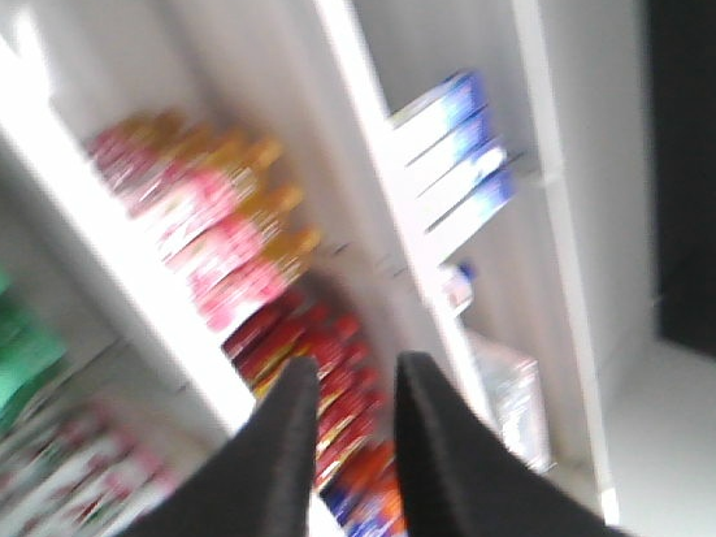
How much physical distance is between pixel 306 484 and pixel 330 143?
64.5 centimetres

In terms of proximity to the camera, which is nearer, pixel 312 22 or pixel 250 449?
pixel 250 449

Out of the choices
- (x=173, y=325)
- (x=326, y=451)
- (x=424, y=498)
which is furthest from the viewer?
(x=326, y=451)

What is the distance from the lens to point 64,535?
72.5 centimetres

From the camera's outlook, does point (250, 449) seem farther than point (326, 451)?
No

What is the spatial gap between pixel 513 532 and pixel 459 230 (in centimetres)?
85.0

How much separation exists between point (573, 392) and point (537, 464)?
17.8 centimetres

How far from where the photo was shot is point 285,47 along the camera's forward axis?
622 mm

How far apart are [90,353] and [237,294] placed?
24.0 cm

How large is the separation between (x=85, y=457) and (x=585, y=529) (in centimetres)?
85.0

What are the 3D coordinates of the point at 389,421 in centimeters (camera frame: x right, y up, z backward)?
(5.1, -25.4, -107.8)

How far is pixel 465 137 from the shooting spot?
2.898ft

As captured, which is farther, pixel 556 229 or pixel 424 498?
pixel 556 229

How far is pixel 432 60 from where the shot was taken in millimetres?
865

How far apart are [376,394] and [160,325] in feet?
2.051

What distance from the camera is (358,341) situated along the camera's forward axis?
3.334 feet

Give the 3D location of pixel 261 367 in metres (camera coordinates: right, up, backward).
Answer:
(-0.139, -0.142, -0.929)

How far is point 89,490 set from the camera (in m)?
0.766

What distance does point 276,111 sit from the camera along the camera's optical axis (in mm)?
747

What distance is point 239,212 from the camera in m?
0.731

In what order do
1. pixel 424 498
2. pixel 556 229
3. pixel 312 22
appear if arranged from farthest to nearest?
1. pixel 556 229
2. pixel 312 22
3. pixel 424 498

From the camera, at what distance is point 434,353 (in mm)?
908

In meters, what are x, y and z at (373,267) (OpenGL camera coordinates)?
(0.018, 0.001, -0.771)
